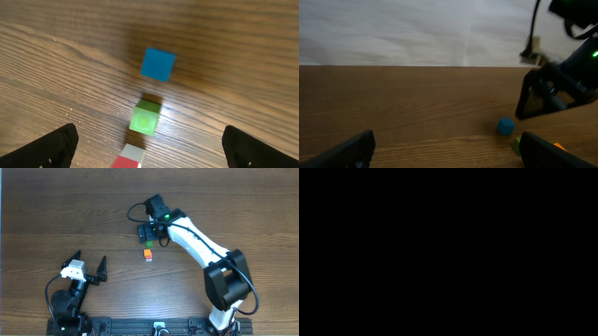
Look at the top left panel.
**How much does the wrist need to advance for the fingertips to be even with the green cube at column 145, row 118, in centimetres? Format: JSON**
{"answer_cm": 4.7}

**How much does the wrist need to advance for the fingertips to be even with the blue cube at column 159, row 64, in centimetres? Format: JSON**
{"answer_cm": 6.2}

